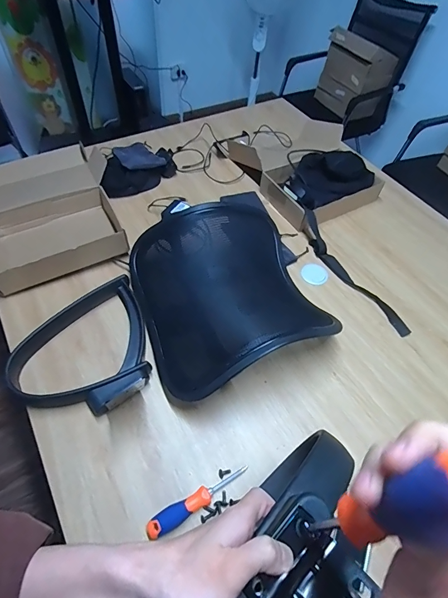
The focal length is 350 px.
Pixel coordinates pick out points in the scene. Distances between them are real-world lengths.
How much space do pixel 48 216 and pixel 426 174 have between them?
1863 mm

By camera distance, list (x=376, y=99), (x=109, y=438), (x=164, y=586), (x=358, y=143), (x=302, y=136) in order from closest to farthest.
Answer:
1. (x=164, y=586)
2. (x=109, y=438)
3. (x=302, y=136)
4. (x=376, y=99)
5. (x=358, y=143)

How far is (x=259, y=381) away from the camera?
2.343 ft

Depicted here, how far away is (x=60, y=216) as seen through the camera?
3.159ft

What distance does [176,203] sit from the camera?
3.190ft

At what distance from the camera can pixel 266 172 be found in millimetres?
1054

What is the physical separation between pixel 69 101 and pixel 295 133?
192.3 centimetres

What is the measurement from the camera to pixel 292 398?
2.298 feet

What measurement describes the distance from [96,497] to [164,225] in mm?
577

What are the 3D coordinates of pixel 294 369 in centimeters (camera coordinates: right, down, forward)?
(15.0, 14.9, 73.7)

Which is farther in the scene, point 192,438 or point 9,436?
point 9,436

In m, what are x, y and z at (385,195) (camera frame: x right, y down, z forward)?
(0.518, -0.332, 1.112)

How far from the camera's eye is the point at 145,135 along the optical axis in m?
1.264

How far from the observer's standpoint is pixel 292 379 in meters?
0.724

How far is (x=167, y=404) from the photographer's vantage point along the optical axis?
26.78 inches

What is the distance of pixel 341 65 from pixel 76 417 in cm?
225.8

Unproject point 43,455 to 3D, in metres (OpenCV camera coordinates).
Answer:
(-0.324, 0.280, 0.620)

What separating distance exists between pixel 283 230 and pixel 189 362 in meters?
0.501

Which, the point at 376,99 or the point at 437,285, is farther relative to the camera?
the point at 376,99

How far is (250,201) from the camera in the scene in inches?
41.31

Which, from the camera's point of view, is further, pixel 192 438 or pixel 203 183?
pixel 203 183

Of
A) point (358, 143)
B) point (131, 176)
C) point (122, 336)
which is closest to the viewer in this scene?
point (122, 336)

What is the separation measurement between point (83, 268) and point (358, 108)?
181.3cm
